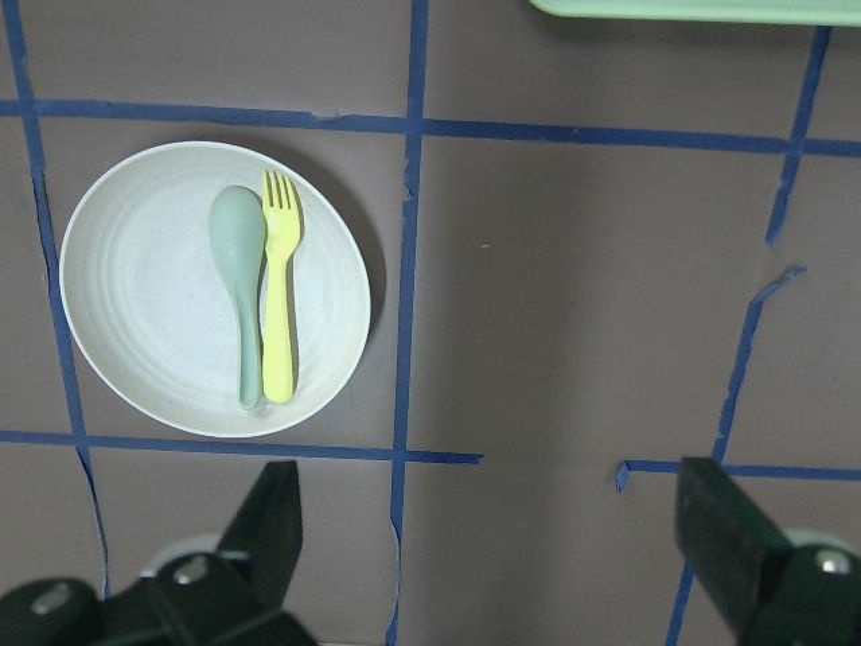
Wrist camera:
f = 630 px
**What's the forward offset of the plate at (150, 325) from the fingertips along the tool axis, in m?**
About 0.269 metres along the axis.

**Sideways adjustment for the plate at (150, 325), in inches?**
Probably 8.6 inches to the left.

